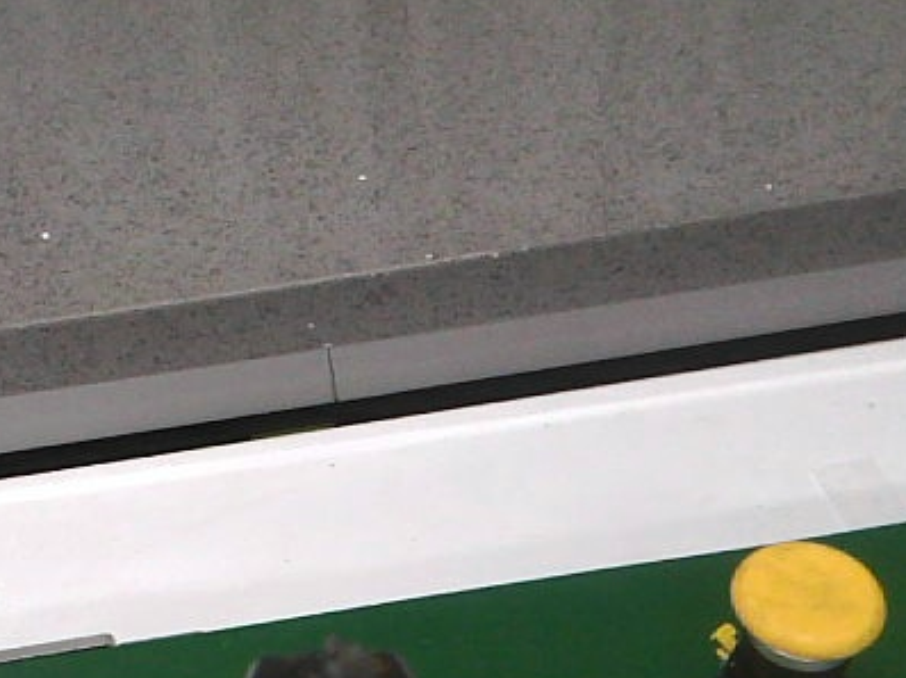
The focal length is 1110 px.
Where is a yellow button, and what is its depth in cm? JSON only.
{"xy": [804, 597], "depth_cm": 29.0}
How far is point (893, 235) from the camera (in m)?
0.51
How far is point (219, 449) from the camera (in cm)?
57.1
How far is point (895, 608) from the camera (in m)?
0.38
